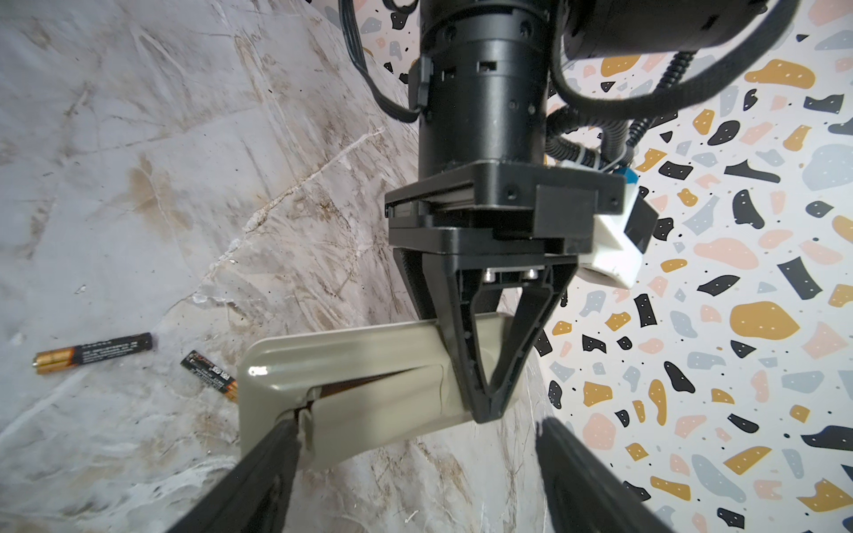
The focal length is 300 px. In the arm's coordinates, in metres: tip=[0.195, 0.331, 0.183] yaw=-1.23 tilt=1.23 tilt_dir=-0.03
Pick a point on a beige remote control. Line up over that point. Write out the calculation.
Beige remote control: pixel (360, 383)
Spot straight below the gripper: (345, 445)
Error right in the image ≈ -0.002 m
Error up in the image ≈ 0.020 m
Image right, in the arm's axes = (cos(yaw), sin(yaw)) = (cos(-1.23), sin(-1.23)) = (0.334, -0.942)
Image up, in the arm's axes = (-sin(yaw), cos(yaw)) = (0.942, 0.334)
Move = error right × image right + error up × image up = -0.002 × (0.334, -0.942) + 0.020 × (0.942, 0.334) = (0.018, 0.009) m
Target = tip + move = (0.195, 0.331) + (0.018, 0.009) = (0.213, 0.340) m
Length of the move = √(0.018² + 0.009²) = 0.02012 m
Lined up before the move (within 0.02 m)? 0.02012 ≥ 0.02, so no
